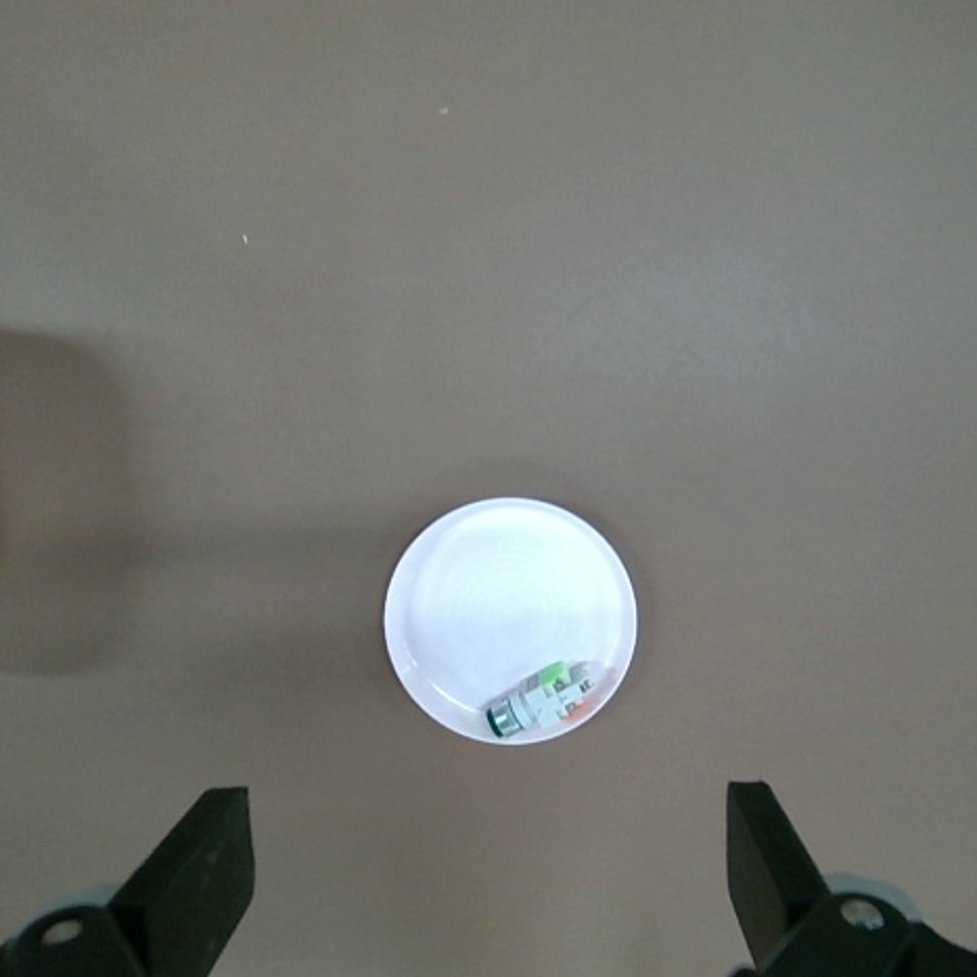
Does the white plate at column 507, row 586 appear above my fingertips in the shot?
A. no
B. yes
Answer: B
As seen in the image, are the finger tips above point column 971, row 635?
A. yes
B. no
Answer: B
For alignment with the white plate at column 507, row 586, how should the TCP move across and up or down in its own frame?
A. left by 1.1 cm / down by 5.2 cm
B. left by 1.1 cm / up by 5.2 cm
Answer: A
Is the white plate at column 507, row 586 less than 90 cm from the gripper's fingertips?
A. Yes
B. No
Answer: A
